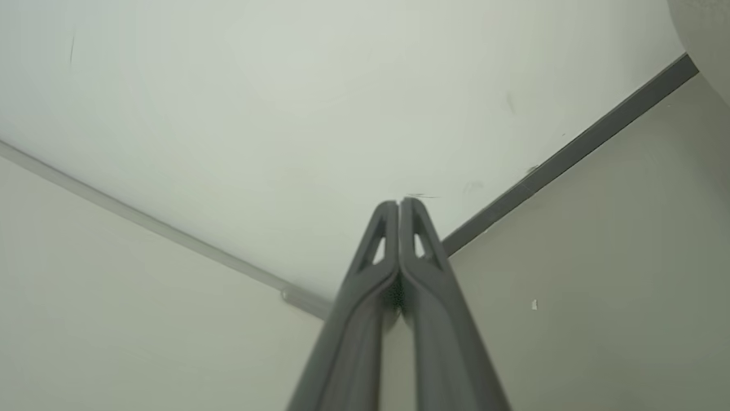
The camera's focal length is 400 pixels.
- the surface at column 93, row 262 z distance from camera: 80.8cm
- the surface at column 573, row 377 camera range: 54.9cm
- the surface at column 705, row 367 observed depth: 42.5cm
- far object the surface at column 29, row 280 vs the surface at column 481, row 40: the surface at column 29, row 280
